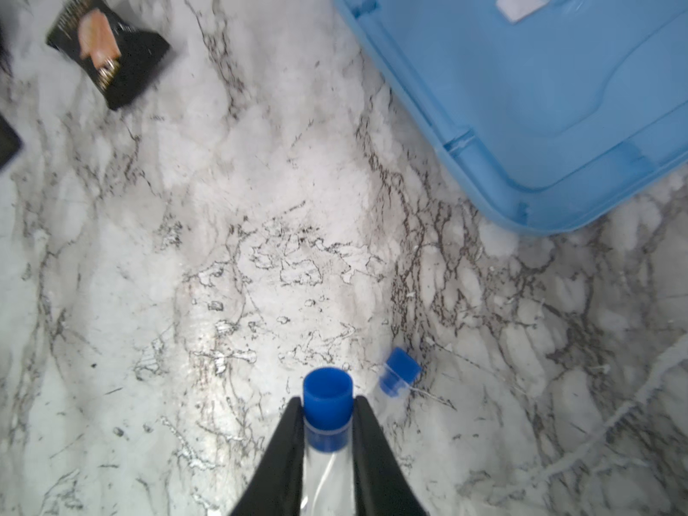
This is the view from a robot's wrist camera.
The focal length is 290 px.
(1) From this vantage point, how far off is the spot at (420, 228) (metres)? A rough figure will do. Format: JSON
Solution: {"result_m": 0.17}
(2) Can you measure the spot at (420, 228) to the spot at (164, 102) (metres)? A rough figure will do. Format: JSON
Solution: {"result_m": 0.18}
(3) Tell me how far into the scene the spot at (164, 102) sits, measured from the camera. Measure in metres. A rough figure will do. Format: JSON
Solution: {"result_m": 0.18}
